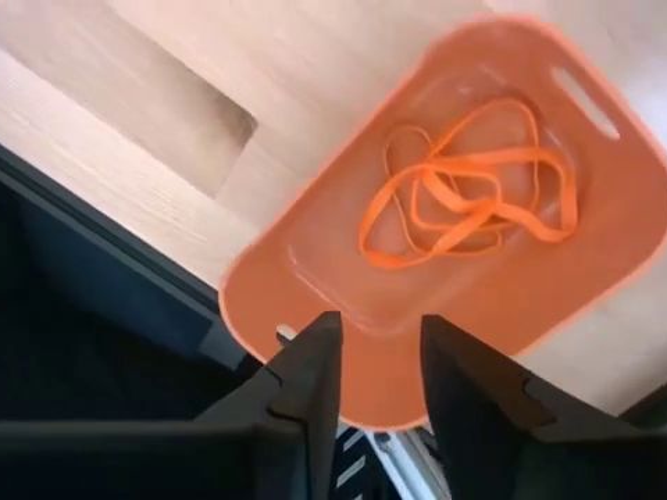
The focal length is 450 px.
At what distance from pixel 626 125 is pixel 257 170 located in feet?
0.489

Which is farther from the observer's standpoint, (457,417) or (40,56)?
(40,56)

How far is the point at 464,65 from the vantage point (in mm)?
180

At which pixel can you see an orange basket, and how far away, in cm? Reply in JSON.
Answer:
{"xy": [619, 165], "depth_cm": 15.5}

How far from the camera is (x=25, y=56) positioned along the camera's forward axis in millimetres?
210

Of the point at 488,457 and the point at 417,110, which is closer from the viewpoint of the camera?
the point at 488,457

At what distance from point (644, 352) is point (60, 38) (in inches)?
12.49

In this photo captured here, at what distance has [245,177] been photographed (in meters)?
0.218

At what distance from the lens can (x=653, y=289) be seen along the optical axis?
209 mm

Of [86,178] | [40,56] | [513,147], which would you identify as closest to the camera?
[513,147]

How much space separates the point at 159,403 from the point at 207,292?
91 mm

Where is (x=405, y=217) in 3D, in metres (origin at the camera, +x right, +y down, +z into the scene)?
(0.033, -0.015, 0.208)

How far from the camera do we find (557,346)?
0.752 feet

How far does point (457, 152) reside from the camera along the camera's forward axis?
0.194 meters

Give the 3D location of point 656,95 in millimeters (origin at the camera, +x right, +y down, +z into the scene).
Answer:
(130, -62, 177)

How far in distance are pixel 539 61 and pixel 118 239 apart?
0.215 m

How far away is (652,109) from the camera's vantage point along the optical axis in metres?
0.180

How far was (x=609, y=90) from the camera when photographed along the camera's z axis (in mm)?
126
